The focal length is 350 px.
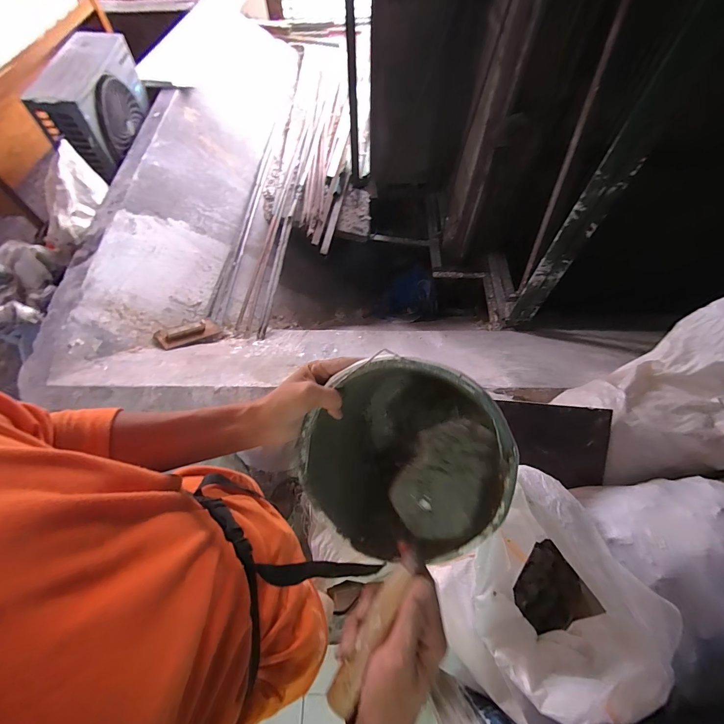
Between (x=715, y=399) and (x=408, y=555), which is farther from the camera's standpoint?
(x=715, y=399)

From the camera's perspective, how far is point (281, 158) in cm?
248.7

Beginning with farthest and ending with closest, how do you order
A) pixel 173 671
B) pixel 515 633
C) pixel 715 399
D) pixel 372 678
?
pixel 715 399 > pixel 515 633 > pixel 372 678 > pixel 173 671

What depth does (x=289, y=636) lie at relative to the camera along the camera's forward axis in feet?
1.309

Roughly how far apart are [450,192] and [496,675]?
225.9 cm

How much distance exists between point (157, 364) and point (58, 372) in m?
0.292

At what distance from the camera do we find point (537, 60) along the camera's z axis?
1404 mm

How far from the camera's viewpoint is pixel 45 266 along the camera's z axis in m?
1.450

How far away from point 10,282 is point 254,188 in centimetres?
127.6

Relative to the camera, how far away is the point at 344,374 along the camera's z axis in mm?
393

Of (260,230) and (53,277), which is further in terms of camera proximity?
(260,230)

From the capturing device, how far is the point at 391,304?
2.608 m

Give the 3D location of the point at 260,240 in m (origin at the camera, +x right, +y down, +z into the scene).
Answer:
(-0.592, -0.706, 2.021)

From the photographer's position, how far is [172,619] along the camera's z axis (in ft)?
0.768

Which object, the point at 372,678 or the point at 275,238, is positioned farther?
the point at 275,238

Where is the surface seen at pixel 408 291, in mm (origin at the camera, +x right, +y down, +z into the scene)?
(345, -521, 2558)

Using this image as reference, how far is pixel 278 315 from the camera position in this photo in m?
2.041

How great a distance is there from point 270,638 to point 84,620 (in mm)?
266

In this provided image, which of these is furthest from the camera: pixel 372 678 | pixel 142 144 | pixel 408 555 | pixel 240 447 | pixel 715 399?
pixel 142 144

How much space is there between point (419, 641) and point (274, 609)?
0.607ft

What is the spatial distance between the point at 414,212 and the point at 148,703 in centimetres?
248.2

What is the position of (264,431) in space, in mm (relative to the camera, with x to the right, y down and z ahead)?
(-110, 78, 391)

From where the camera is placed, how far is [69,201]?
1.424 meters
